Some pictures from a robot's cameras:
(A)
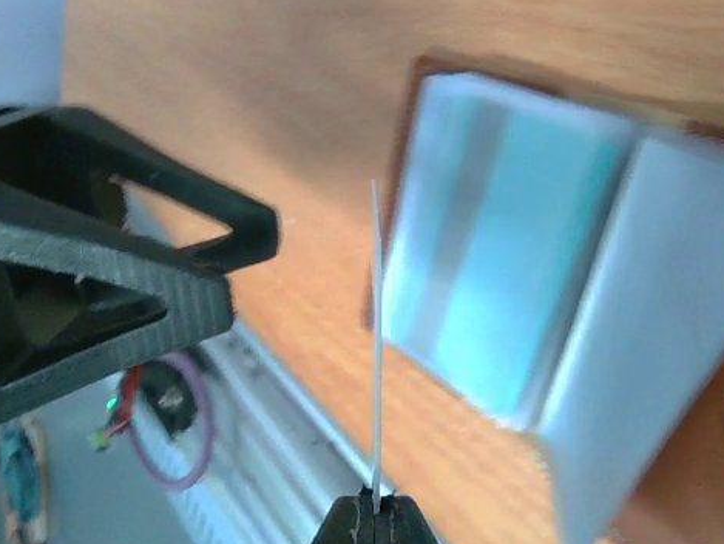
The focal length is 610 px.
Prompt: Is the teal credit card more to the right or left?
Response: right

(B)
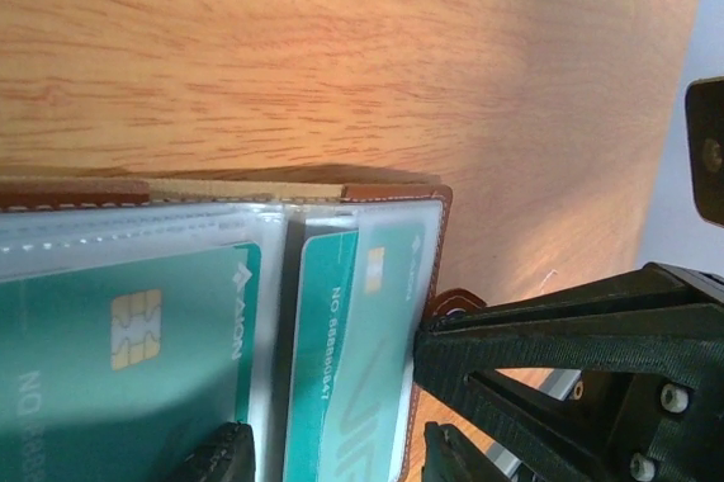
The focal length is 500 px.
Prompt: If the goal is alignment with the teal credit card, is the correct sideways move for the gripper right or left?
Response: left

